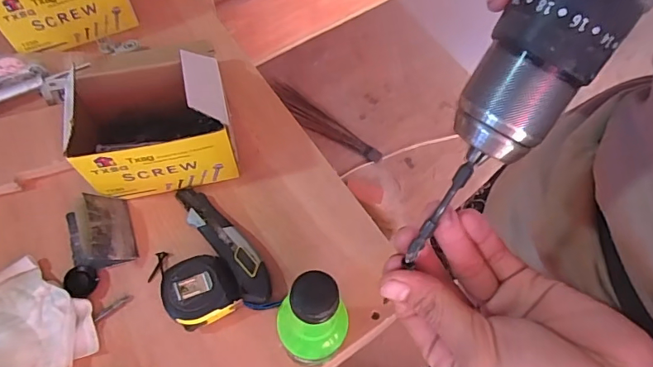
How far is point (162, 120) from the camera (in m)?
0.448
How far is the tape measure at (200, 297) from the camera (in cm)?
46.2
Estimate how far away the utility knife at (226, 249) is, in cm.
49.4
